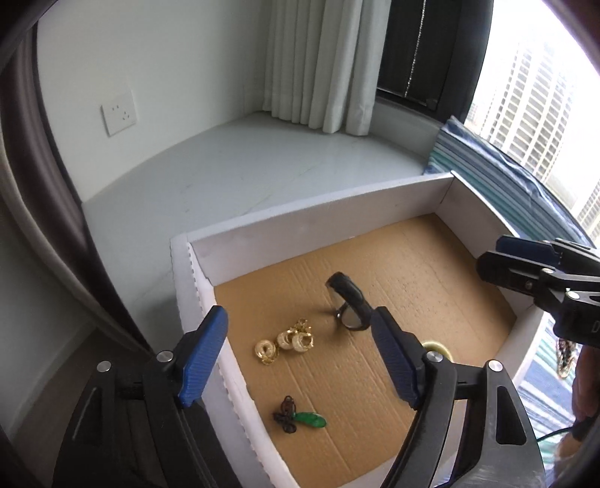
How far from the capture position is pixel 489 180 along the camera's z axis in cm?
46.8

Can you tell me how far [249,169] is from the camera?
47.7 cm

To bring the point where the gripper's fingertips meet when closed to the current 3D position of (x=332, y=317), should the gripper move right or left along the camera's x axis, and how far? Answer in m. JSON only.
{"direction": "right", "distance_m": 0.042}

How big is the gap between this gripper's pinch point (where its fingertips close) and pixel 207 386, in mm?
88

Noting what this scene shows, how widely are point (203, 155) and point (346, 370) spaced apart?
554 millimetres

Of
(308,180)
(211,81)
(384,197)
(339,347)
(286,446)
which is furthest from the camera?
(211,81)

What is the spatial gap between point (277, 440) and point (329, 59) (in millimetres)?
765

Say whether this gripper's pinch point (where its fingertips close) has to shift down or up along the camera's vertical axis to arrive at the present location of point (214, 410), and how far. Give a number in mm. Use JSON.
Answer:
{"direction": "down", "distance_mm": 75}

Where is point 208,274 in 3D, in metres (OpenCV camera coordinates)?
(-0.110, 0.033, 0.269)

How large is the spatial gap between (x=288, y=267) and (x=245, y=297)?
0.07 meters

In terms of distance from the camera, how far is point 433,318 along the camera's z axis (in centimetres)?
27.4

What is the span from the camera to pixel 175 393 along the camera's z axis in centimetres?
5.8

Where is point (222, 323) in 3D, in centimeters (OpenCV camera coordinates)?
(-3.8, 3.8, 10.8)

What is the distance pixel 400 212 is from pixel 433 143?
0.37m

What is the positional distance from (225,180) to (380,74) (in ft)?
2.18

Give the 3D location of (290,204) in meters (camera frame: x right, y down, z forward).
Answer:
(-0.009, -0.049, 0.258)

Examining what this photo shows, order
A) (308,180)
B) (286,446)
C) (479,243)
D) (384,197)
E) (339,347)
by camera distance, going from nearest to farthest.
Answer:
(286,446) < (339,347) < (384,197) < (479,243) < (308,180)

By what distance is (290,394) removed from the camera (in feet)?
0.70

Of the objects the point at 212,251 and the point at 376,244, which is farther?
the point at 376,244

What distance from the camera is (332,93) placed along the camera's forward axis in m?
0.53

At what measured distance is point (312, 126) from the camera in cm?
63.0

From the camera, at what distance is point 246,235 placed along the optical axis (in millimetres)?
250

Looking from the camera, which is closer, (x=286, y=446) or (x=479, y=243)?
(x=286, y=446)

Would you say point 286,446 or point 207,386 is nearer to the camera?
point 207,386

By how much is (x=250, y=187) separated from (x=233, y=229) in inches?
8.85

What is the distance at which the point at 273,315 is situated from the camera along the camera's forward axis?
272 mm

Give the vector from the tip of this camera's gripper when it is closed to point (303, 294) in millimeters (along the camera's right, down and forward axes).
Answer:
(7, 25, 162)
